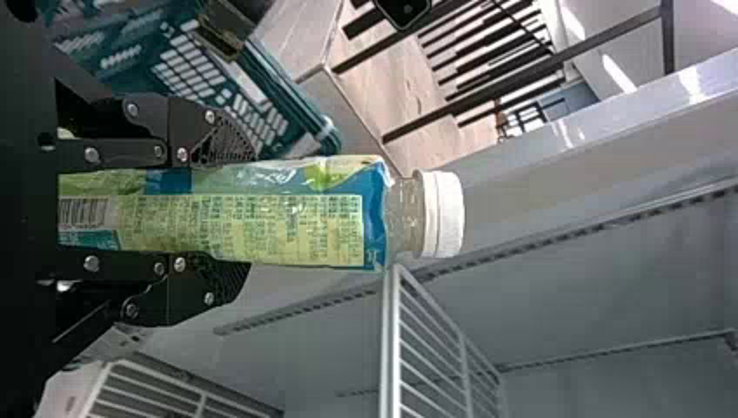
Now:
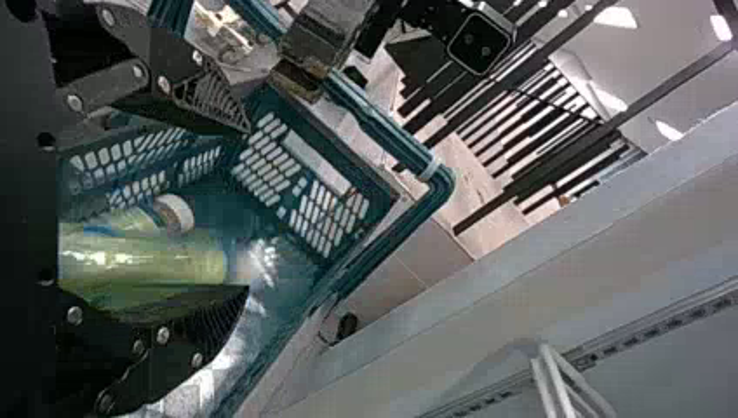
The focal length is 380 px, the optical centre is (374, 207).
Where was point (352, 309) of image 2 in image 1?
hidden
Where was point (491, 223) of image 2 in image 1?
[424, 136]
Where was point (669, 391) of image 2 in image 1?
[478, 299]
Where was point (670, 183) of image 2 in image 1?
[497, 170]
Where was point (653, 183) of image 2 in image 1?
[488, 166]
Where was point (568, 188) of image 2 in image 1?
[508, 106]
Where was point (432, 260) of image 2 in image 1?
hidden
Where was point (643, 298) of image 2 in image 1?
[467, 242]
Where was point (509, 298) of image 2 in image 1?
hidden
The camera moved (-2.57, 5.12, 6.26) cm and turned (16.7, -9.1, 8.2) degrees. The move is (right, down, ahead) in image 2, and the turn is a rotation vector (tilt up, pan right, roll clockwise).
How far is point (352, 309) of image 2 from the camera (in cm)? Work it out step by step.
In image 1: hidden, so can't triangulate
Depth ≈ 125.4 cm
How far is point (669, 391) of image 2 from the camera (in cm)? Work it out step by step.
In image 1: (478, 299)
Lens distortion: small
With the camera's turn undone = (478, 299) rotated by (-16.7, 9.1, -8.2) degrees = (588, 415)
Shift in x = 588 - 669 = -81 px
Pixels from centre = 588 - 374 = 214 px
Depth = (focal length · move right - pixels from centre · move ahead) / shift = (380 · (-2.57) - 214 · 6.26) / (-81) = (-976.6 - 1339.64) / (-81) = -2316.24 / (-81) = 28.6 cm
